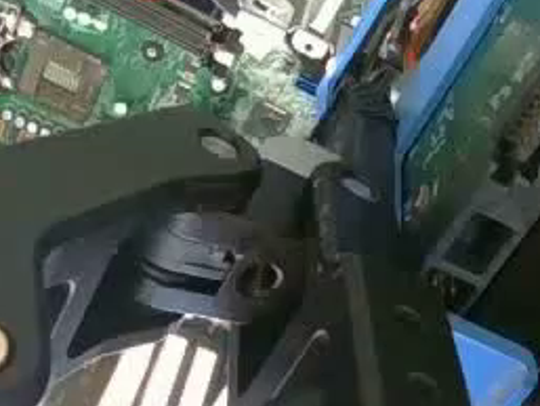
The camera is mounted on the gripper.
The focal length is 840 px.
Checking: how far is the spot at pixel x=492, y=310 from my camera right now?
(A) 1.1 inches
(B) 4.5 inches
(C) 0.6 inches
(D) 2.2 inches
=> (B)
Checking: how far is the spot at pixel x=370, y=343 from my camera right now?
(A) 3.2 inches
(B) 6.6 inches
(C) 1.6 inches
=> (A)
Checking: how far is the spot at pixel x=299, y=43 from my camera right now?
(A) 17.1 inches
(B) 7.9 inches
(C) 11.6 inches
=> (C)
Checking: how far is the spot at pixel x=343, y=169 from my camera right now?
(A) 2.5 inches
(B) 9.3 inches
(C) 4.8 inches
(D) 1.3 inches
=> (C)
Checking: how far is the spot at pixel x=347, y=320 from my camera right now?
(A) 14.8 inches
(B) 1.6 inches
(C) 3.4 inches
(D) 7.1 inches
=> (C)
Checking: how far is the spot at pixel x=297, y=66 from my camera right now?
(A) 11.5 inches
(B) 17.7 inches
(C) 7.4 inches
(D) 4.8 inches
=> (B)
